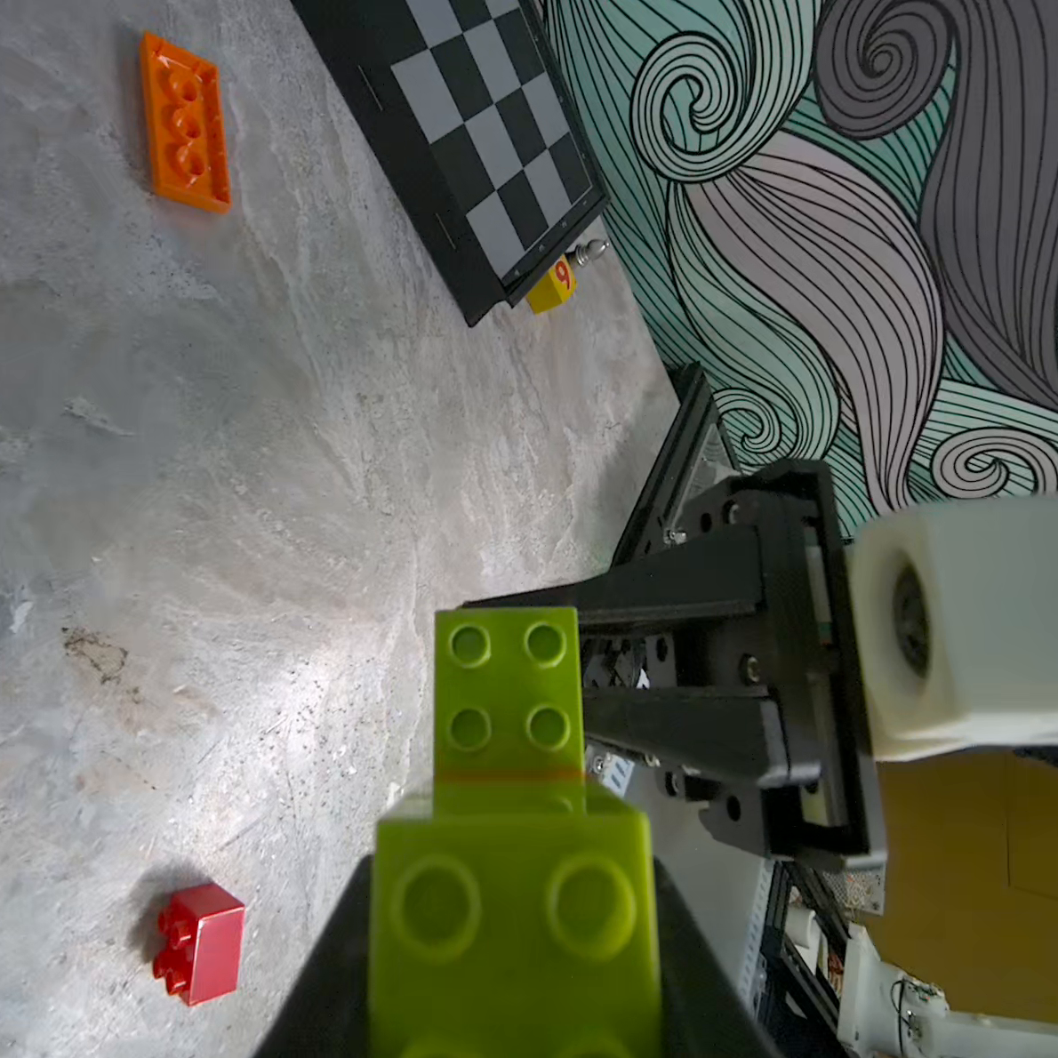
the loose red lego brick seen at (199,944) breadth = 1.2 inches.
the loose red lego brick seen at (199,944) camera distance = 9.5 inches.
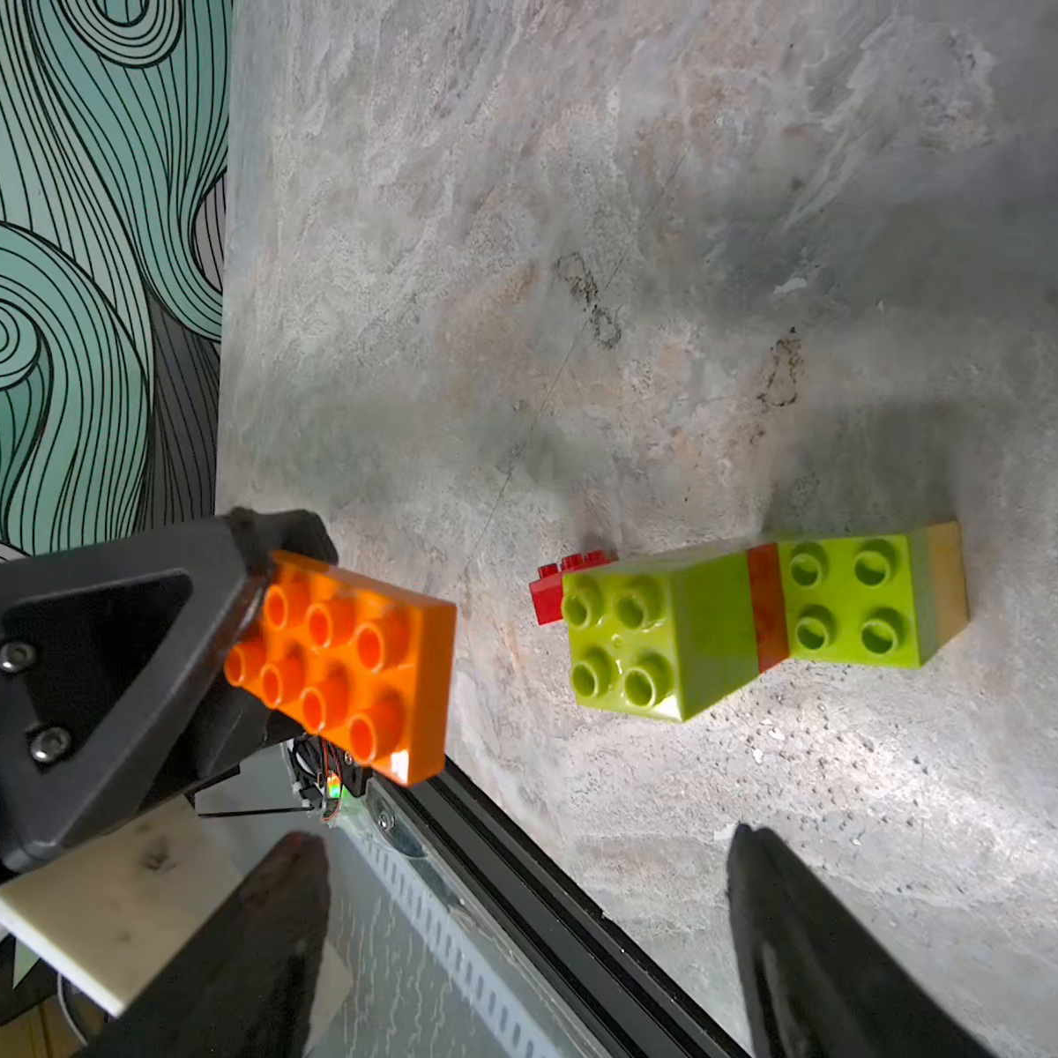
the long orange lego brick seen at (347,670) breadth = 1.3 inches.
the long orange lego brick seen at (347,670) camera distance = 4.6 inches.
